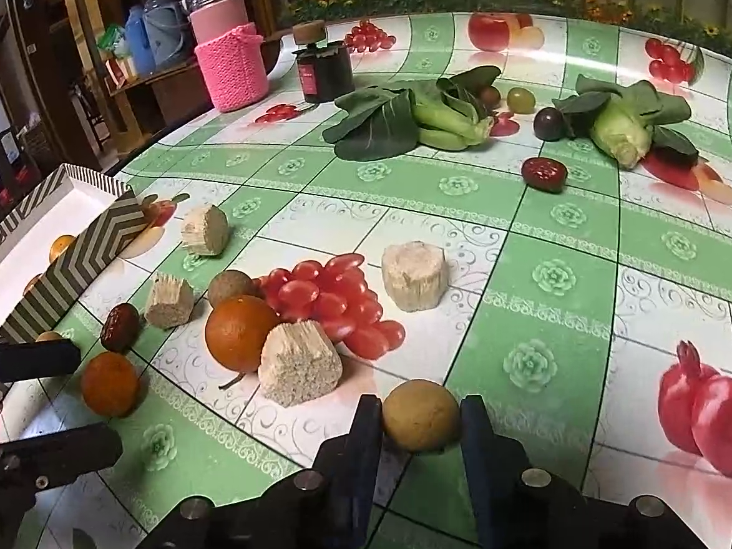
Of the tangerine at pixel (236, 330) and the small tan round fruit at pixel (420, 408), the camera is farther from the tangerine.
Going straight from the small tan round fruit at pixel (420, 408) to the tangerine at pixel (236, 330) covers 7.3 cm.
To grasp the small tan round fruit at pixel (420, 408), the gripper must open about 2.3 cm.
